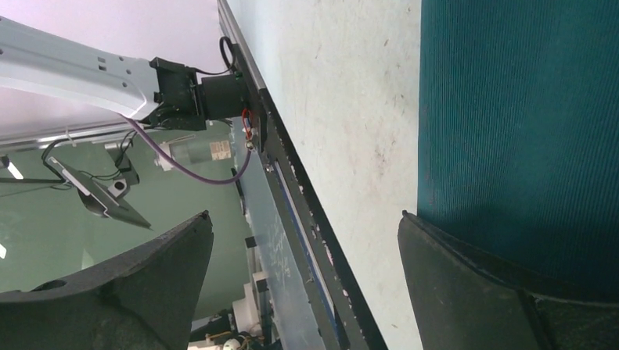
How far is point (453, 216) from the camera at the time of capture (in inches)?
4.75

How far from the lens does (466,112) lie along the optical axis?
10.8 centimetres

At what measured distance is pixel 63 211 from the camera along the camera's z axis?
3.388ft

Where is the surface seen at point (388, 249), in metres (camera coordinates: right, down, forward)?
(0.044, 0.042, 0.187)

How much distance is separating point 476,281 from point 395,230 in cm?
9.5

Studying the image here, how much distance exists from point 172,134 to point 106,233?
1.620 ft

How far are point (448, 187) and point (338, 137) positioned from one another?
0.11 m

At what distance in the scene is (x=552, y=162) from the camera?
3.37 inches

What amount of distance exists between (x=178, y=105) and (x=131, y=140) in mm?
486

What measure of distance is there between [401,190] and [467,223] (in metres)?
0.05

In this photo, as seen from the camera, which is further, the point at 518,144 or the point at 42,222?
the point at 42,222

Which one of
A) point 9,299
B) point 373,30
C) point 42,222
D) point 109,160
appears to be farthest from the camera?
point 42,222

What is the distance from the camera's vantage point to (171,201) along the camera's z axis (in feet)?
3.47

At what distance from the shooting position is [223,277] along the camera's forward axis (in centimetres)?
136.0

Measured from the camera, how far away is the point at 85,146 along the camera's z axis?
820 mm

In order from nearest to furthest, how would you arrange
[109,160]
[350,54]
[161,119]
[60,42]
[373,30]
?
[373,30], [350,54], [60,42], [161,119], [109,160]

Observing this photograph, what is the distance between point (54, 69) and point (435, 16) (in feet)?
1.20

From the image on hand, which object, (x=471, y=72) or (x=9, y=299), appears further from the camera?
(x=471, y=72)

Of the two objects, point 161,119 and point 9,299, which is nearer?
point 9,299

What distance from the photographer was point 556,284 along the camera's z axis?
0.243ft

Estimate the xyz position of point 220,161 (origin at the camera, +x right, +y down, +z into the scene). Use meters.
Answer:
(-0.252, -0.038, 0.952)

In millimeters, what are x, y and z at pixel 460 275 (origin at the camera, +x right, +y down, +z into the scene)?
(40, 27, 88)

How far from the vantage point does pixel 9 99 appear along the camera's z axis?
2.248ft
